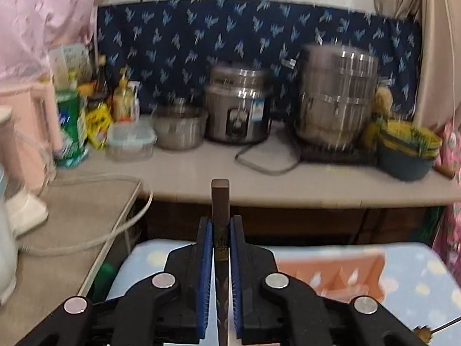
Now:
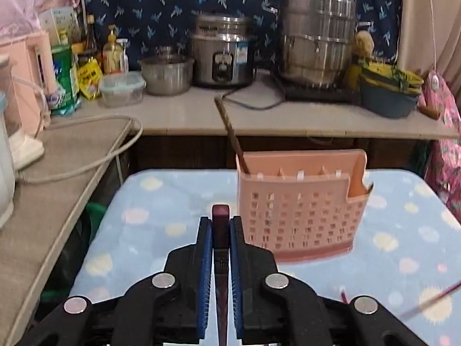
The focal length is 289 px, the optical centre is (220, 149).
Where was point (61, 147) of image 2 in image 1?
[65, 211]
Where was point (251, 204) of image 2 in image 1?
hidden
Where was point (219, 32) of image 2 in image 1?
[234, 86]
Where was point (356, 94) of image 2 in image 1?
[373, 155]
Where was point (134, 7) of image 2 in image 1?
[147, 49]
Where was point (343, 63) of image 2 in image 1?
[362, 123]
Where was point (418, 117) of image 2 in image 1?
[433, 178]
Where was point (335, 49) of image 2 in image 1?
[354, 110]
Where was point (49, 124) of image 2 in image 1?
[54, 178]
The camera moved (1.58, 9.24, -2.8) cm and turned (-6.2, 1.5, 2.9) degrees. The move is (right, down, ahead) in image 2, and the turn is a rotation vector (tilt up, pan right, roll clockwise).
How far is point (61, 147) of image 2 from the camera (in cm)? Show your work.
Same point in image 1: (65, 211)
Lens distortion: too large to triangulate
Estimated depth ~ 56.3 cm
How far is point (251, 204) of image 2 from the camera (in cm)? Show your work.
Same point in image 1: hidden, so can't triangulate
Estimated depth ~ 35.1 cm
